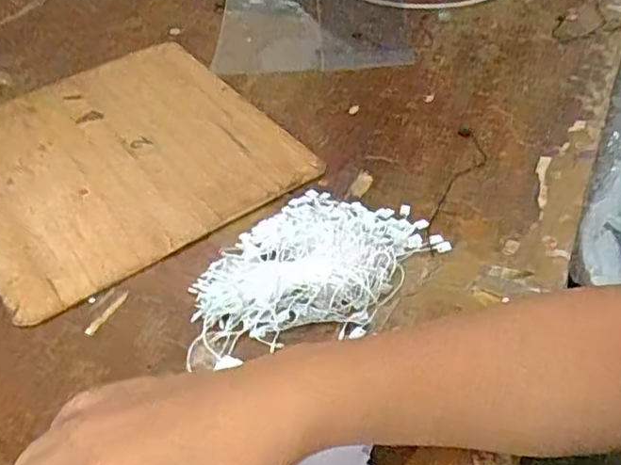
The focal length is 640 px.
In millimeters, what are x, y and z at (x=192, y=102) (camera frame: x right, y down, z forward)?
(-108, -120, 598)

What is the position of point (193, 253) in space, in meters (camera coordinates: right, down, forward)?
(-0.083, 0.015, 0.465)

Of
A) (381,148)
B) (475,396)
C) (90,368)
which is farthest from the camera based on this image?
(381,148)

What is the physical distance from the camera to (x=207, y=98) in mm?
604

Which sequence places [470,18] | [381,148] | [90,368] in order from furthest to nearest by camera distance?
[470,18] > [381,148] > [90,368]

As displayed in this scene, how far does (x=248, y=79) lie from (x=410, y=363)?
1.331 feet

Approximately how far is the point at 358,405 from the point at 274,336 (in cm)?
12.5

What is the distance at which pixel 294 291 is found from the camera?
410 mm

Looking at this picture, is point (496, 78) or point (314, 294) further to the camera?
point (496, 78)

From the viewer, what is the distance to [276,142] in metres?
0.542

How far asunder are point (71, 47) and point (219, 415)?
0.560 meters

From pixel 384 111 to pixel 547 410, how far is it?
33.1 cm

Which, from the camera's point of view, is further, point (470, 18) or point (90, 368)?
point (470, 18)

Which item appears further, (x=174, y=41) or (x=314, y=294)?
(x=174, y=41)

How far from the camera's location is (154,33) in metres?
0.712

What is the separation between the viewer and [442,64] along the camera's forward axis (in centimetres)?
61.1

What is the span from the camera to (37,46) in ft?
2.332

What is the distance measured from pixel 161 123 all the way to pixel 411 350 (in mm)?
359

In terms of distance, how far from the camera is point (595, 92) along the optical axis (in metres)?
0.554

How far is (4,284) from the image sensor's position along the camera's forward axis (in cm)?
45.8

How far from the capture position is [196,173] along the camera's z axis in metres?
0.521

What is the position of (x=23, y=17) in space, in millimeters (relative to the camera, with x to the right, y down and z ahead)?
(-339, -255, 784)
